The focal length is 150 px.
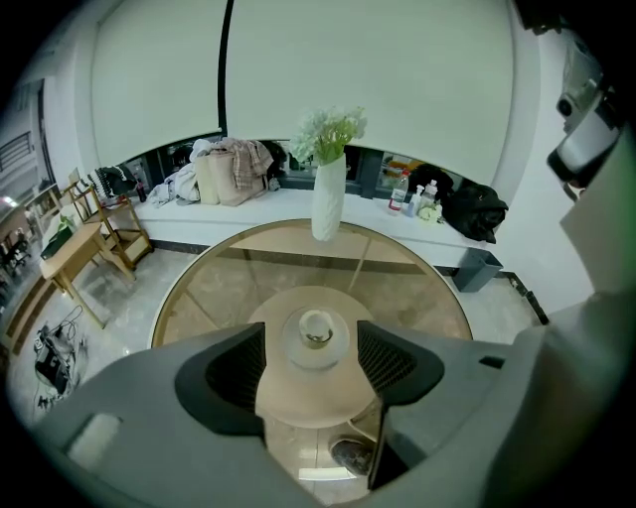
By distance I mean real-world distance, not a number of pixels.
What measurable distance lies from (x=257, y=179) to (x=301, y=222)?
0.47 m

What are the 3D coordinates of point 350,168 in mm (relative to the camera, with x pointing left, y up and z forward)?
(-214, 556, 903)

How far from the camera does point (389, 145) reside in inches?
25.18

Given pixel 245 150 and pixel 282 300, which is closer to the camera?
pixel 282 300

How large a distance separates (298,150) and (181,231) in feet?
3.55

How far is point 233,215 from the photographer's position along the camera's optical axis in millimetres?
718

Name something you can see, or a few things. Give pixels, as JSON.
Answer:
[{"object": "glass table", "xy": [198, 267]}, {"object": "small container", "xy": [317, 336]}]

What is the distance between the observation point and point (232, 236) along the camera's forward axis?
0.37m

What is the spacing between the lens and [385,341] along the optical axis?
0.07 metres

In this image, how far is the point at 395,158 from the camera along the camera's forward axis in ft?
2.57

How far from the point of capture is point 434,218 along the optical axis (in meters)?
0.71

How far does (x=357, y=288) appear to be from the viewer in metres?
0.57

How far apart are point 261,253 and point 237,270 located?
0.09 meters

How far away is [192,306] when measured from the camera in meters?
0.28

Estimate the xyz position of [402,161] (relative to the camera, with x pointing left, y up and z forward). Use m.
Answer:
(-0.545, 0.586, 0.801)

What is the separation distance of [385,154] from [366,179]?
20.4cm

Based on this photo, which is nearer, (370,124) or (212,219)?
(370,124)

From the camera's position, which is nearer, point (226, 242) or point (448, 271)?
point (226, 242)
